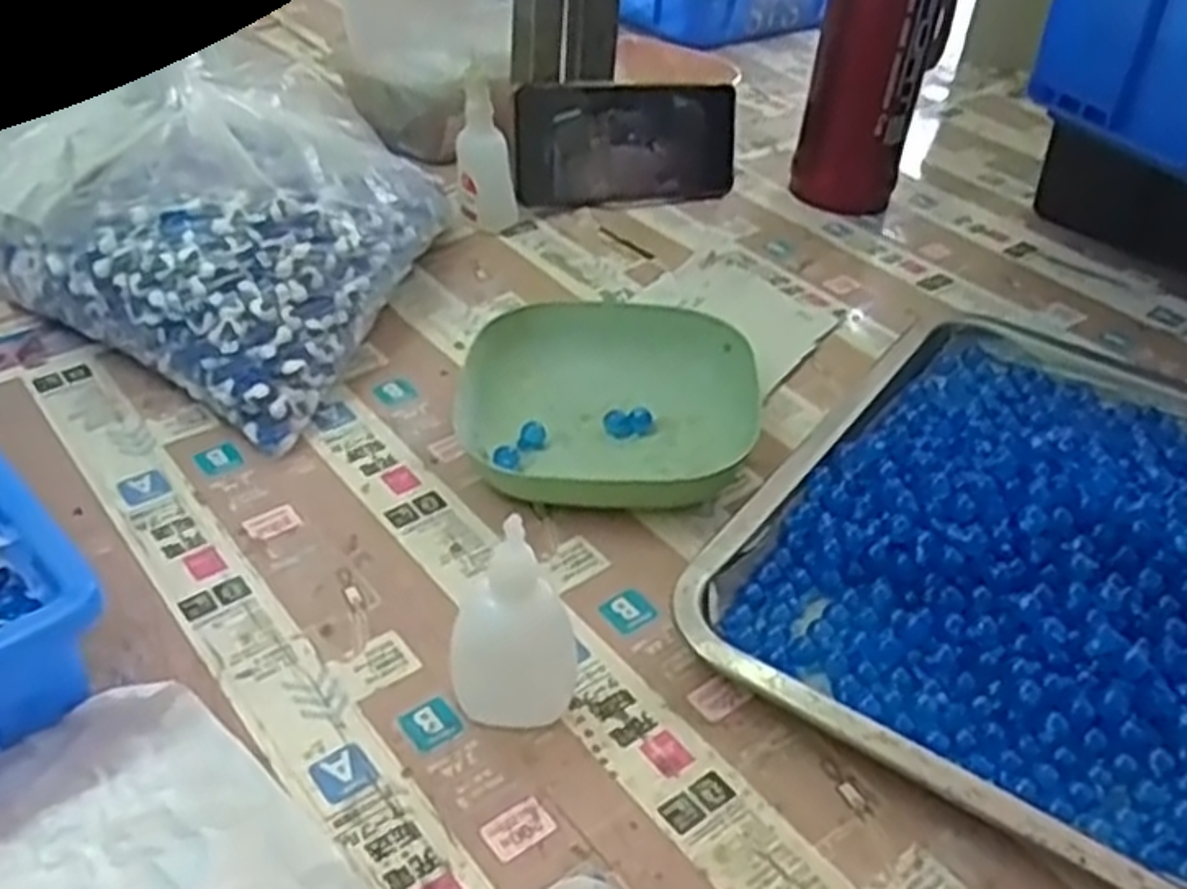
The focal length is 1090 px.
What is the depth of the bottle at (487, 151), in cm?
68.7
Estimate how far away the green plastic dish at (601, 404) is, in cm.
55.2
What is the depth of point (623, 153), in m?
0.737
